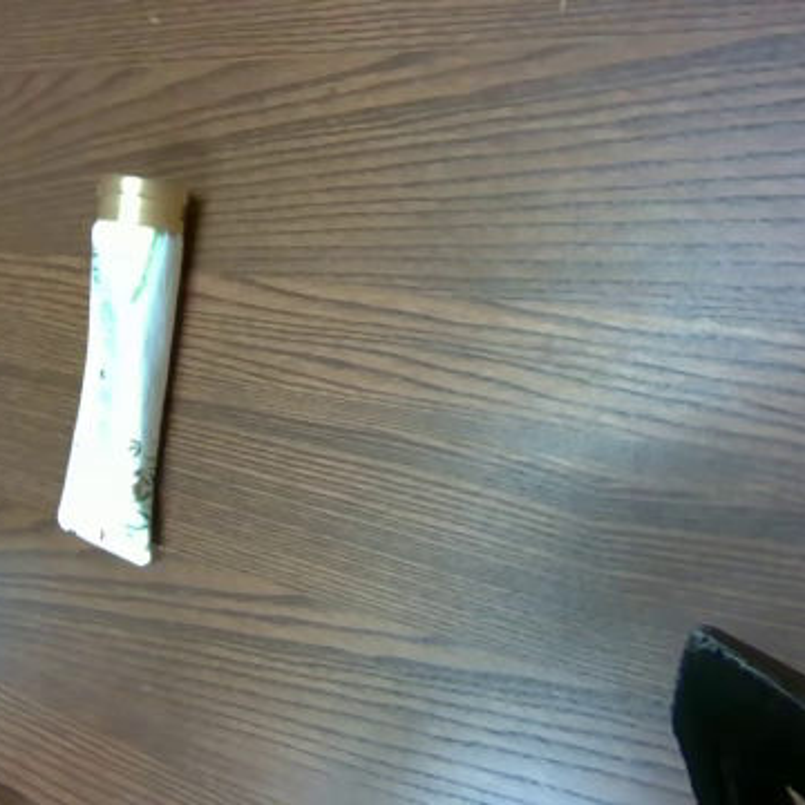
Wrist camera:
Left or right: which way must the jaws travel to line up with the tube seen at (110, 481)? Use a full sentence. Relative to my fingers, the tube seen at (110, 481) is on my left.
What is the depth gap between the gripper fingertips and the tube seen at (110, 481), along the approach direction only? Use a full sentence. Counting only the direction the gripper points, the tube seen at (110, 481) is ahead of the jaw tips by 27.9 centimeters.
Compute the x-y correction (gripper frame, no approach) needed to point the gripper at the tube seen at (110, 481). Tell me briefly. You'd move 12.0 centimeters to the left and 14.1 centimeters down.
